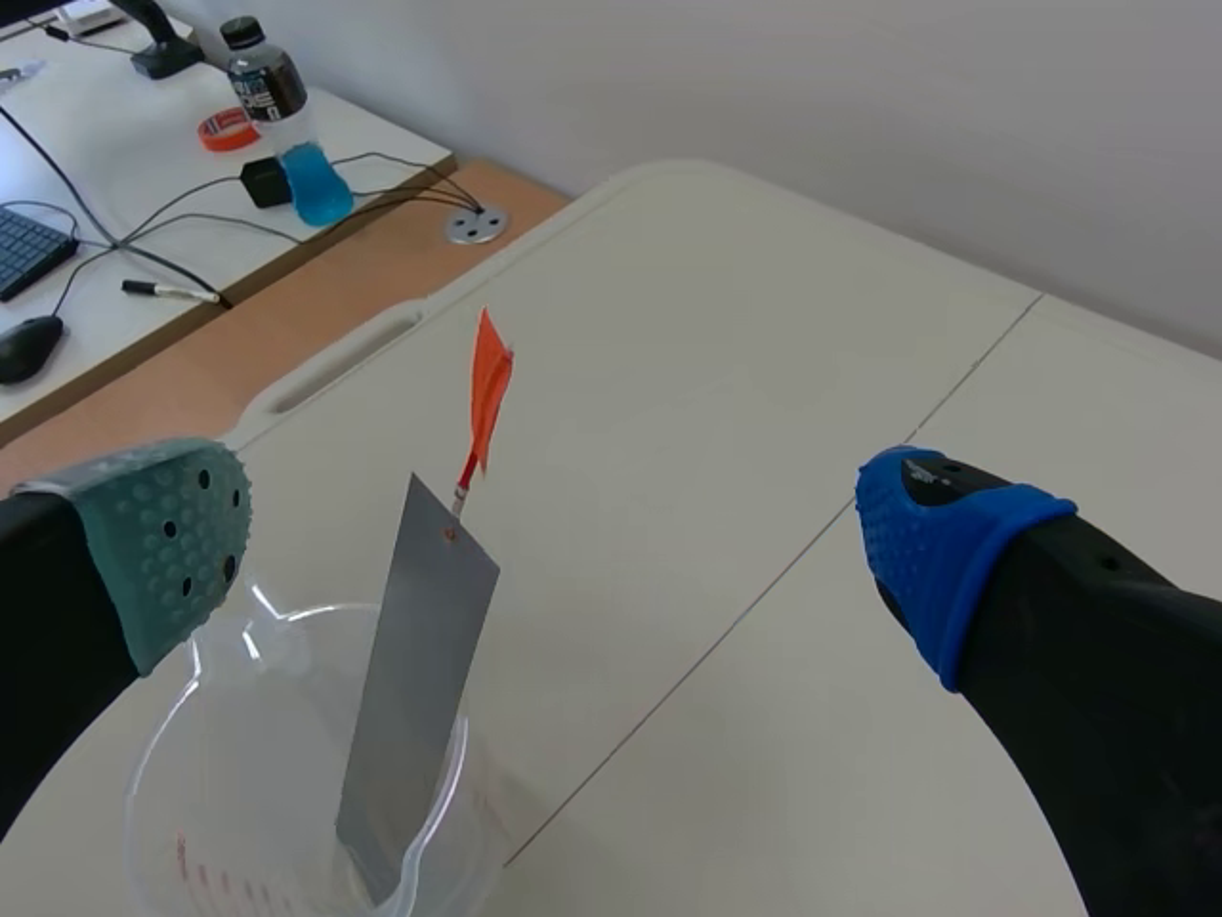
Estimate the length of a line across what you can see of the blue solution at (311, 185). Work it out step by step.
Actual span: about 6.0 cm
Edge pixels: (293, 195), (337, 173)
Span in pixels = sqrt((337 - 293)^2 + (195 - 173)^2) = 49 px
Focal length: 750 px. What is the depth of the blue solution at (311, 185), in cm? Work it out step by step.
Distance from the camera = focal length * actual span / span in pixels = 750 * 6.0 / 49 = 91.8 cm
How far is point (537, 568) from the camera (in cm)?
32.9
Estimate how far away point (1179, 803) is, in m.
0.06
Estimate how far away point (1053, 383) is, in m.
0.35
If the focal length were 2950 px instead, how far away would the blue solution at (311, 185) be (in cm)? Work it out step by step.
Distance from the camera = focal length * actual span / span in pixels = 2950 * 6.0 / 49 = 361.2 cm
